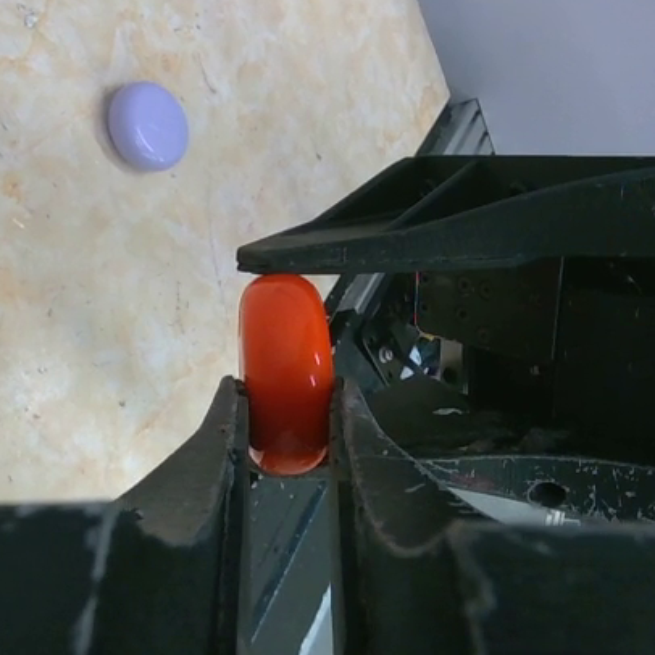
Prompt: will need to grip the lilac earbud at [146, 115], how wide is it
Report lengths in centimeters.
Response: 4.5

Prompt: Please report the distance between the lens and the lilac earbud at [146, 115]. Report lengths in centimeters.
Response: 34.1

